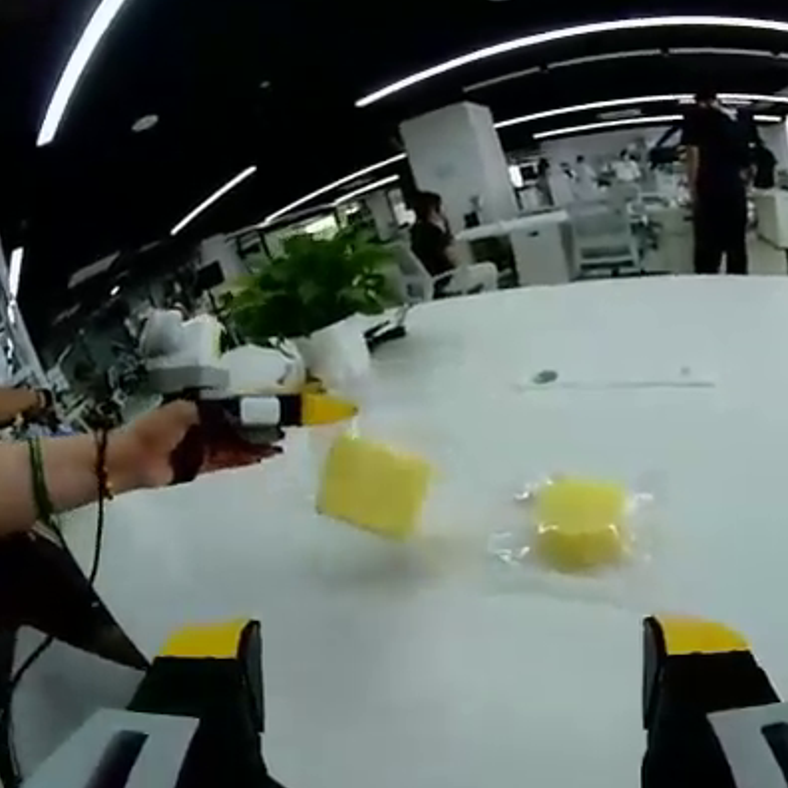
[request] Scanning the photo from top to bottom, do you reach the yellow silicone block seen at 373,484 before the potted plant?
[reply] No.
[request] Sliding the camera sideways to centre the disc, which way should it move, left or right?
[reply] Right.
[request] Reading the image line by line, starting at the top like a page of text, which of the yellow silicone block seen at 373,484 or the potted plant comes earlier?
[reply] The potted plant.
[request] To tow the disc further from the centre of the photo, which side of it should the rope be tied to, left or right?
[reply] Right.
[request] If the yellow silicone block seen at 373,484 and the potted plant were towed in a line straight toward the camera, would the yellow silicone block seen at 373,484 be in front?
[reply] Yes.
[request] Moving at the same steady speed straight from the camera, which could the gripper reach first, the disc or the yellow silicone block seen at 373,484?
[reply] The yellow silicone block.
